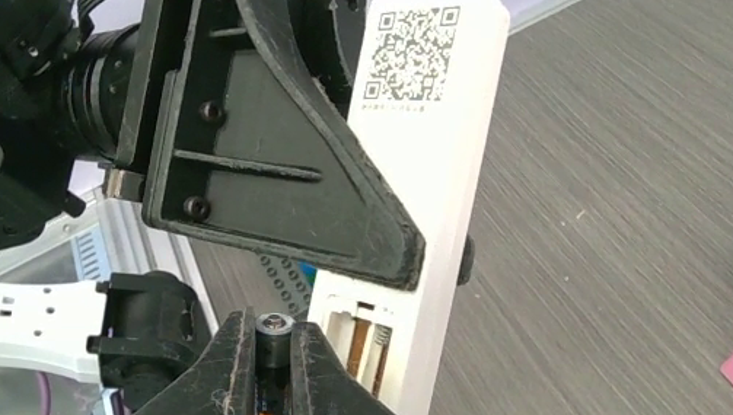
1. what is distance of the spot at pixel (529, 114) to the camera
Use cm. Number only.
66.5
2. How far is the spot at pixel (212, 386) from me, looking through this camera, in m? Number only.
0.095
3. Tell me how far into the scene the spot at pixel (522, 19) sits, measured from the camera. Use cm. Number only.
75.5
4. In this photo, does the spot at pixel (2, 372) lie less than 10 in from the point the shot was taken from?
No.
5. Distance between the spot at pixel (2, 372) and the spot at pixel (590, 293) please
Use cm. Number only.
56.2
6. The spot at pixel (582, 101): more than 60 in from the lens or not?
No.
